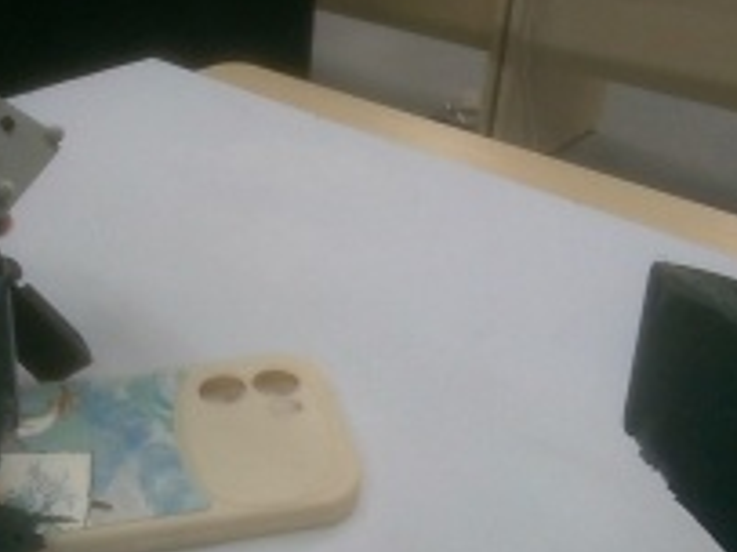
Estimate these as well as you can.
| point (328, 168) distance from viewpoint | 20 in |
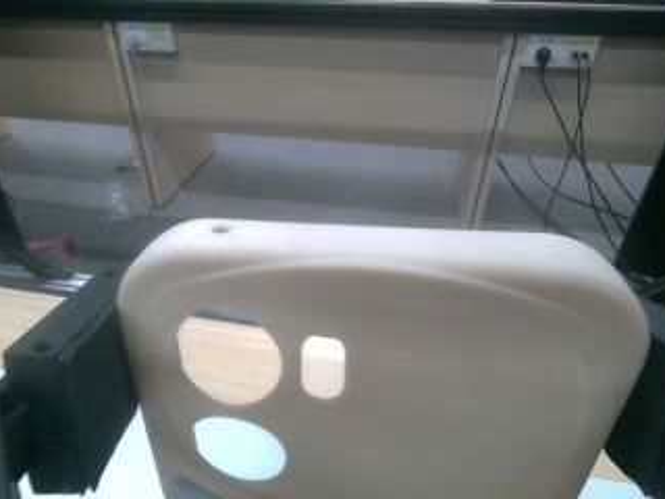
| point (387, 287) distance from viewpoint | 3 in |
